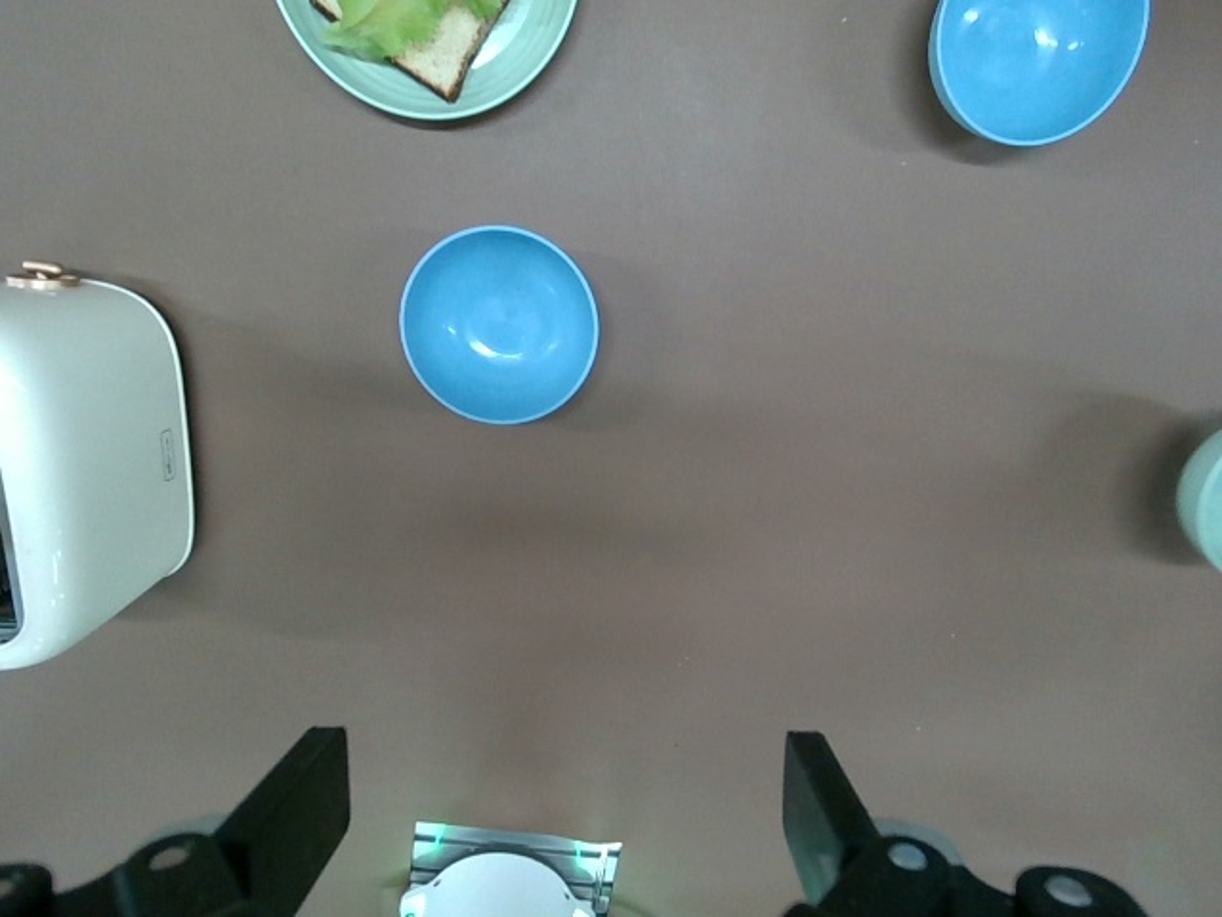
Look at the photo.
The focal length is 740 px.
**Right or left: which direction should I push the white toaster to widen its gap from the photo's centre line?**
Left

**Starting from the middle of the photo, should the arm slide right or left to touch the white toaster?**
Left

